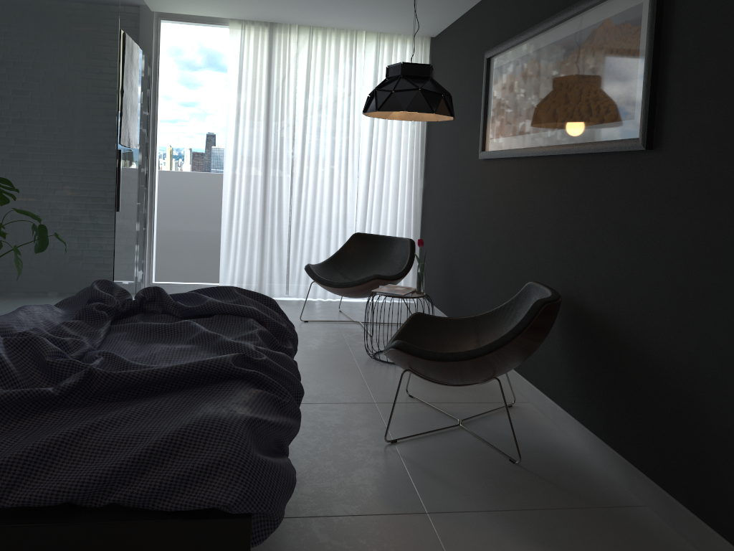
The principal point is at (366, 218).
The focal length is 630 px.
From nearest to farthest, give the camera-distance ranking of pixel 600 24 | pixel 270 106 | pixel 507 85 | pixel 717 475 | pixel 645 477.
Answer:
pixel 717 475 → pixel 645 477 → pixel 600 24 → pixel 507 85 → pixel 270 106

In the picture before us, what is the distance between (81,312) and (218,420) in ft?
3.73

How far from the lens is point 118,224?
4586mm

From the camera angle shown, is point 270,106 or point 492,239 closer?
point 492,239

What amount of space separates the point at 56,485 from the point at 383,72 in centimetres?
489

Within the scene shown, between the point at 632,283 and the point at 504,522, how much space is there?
1047mm

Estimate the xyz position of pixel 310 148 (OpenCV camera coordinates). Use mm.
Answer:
(-514, -646, 5781)

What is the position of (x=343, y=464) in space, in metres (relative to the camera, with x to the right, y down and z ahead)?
(-0.09, 1.00, 2.58)

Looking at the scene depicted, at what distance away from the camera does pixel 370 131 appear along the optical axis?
5.84 metres

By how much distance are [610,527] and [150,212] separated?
459cm

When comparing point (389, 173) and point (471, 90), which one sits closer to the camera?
point (471, 90)

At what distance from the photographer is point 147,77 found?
17.9 ft

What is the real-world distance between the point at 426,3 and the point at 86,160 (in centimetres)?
270

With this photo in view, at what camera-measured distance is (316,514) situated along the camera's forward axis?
219 centimetres

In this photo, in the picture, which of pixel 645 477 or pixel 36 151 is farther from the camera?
pixel 36 151

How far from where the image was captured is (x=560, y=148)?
3146mm

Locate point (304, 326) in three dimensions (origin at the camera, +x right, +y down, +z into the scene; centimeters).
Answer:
(-48, 83, 486)

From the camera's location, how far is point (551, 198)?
3299 mm

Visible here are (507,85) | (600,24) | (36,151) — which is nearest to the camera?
(600,24)

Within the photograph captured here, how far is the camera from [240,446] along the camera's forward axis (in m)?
1.61

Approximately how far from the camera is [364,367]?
390 centimetres

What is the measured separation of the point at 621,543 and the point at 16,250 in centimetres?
355

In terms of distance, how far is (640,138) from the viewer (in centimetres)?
247
